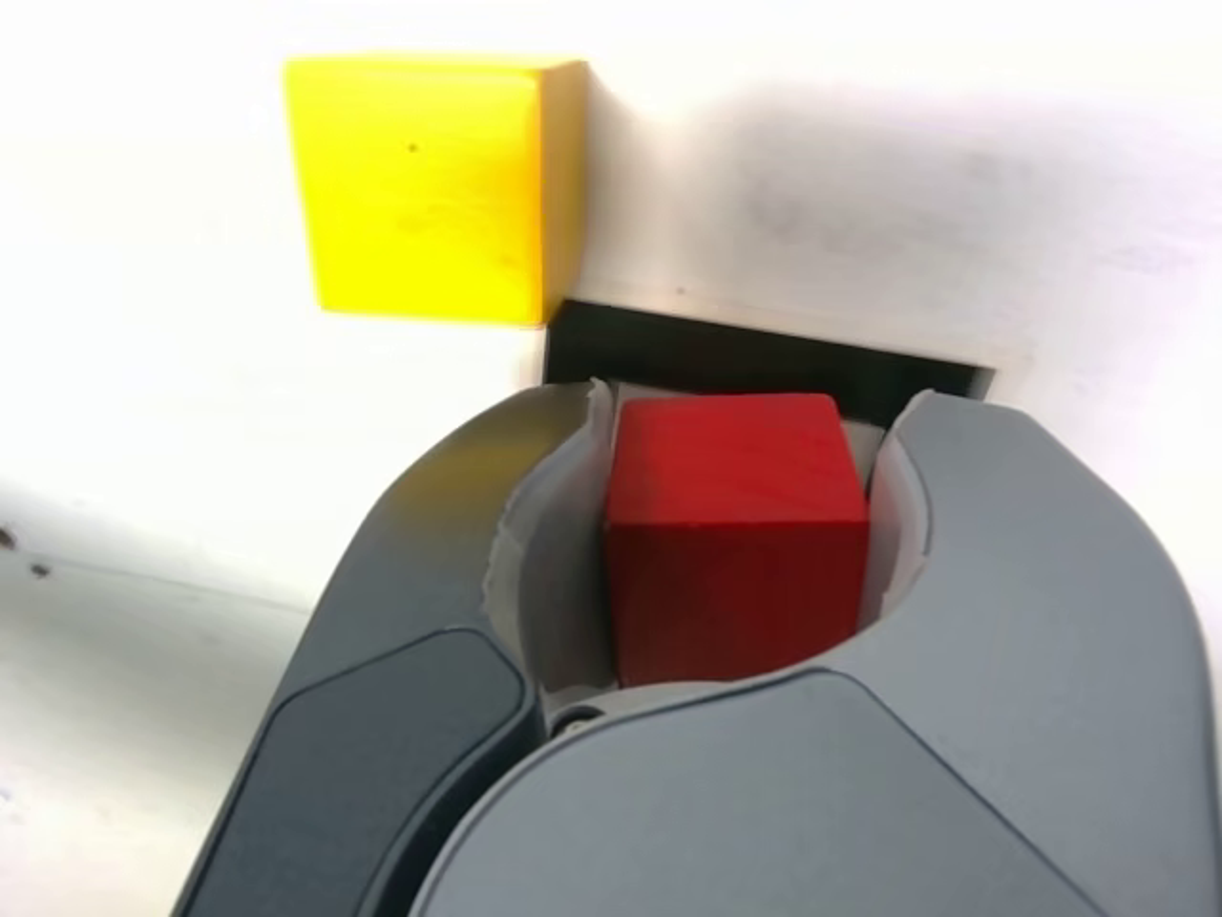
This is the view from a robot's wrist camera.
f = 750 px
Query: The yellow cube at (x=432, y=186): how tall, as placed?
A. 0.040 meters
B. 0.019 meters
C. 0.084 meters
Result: A
